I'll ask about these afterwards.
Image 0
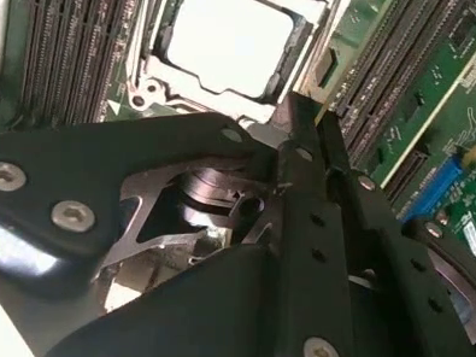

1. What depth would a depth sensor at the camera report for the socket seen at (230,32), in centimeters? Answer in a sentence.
Relative to the camera, the socket seen at (230,32) sits at a depth of 18.7 cm.
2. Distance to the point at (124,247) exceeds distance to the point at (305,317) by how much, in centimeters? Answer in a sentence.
How much farther the point at (124,247) is than the point at (305,317) from the camera: 2.8 cm.
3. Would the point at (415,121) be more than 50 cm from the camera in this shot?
No.
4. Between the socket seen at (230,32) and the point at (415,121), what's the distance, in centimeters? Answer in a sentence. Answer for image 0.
Taking depth into account, the socket seen at (230,32) and the point at (415,121) are 8.1 cm apart.
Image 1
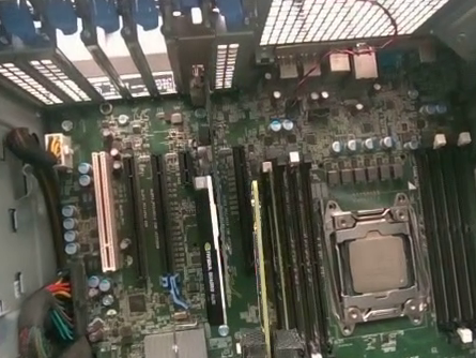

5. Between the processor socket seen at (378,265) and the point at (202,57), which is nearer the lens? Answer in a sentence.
Between the point at (202,57) and the processor socket seen at (378,265), the one more in the foreground is the point at (202,57).
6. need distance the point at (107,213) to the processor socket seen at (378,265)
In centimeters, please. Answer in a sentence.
The estimated distance from the processor socket seen at (378,265) to the point at (107,213) is 20.4 cm.
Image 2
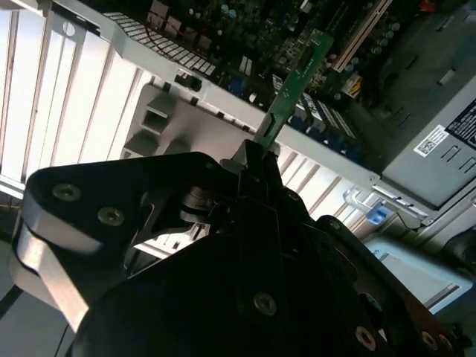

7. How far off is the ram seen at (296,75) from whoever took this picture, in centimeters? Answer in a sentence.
The camera sees the ram seen at (296,75) at a depth of 15.2 cm.
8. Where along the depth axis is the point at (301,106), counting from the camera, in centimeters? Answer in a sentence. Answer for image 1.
Seen from the camera, the point at (301,106) lies at a depth of 33.1 cm.
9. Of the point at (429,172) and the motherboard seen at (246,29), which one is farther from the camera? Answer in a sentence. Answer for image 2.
As for the motherboard seen at (246,29) and the point at (429,172), the farther away is the motherboard seen at (246,29).
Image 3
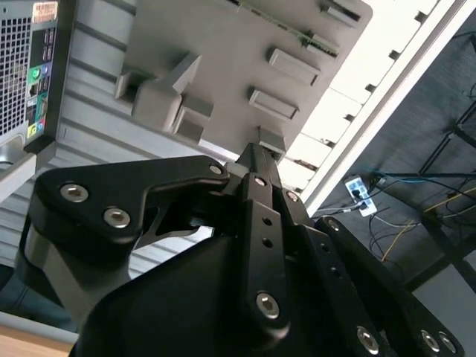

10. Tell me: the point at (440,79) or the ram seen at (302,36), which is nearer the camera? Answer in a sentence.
Of the point at (440,79) and the ram seen at (302,36), the lower depth value goes to the ram seen at (302,36).
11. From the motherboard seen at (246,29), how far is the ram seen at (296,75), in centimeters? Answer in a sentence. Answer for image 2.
Taking depth into account, the motherboard seen at (246,29) and the ram seen at (296,75) are 21.2 cm apart.
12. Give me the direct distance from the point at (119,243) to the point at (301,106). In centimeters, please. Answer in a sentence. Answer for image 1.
The distance separating the point at (119,243) and the point at (301,106) is roughly 17.2 cm.
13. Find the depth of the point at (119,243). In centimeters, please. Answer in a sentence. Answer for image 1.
The estimated depth of the point at (119,243) from the camera is 31.3 cm.
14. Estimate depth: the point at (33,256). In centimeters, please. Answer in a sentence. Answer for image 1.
Relative to the camera, the point at (33,256) sits at a depth of 27.7 cm.
